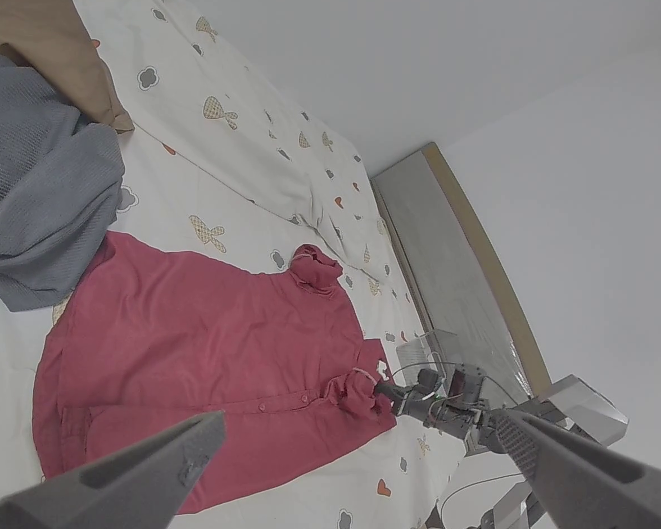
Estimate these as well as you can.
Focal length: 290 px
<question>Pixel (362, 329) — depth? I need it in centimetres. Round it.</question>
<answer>79 cm</answer>
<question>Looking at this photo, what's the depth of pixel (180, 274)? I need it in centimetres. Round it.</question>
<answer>39 cm</answer>
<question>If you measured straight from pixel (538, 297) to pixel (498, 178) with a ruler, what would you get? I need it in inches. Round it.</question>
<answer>25 in</answer>
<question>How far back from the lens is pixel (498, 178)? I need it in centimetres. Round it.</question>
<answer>132 cm</answer>
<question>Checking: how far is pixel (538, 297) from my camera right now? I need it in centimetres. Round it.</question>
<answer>111 cm</answer>
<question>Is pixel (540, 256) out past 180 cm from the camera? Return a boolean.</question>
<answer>False</answer>
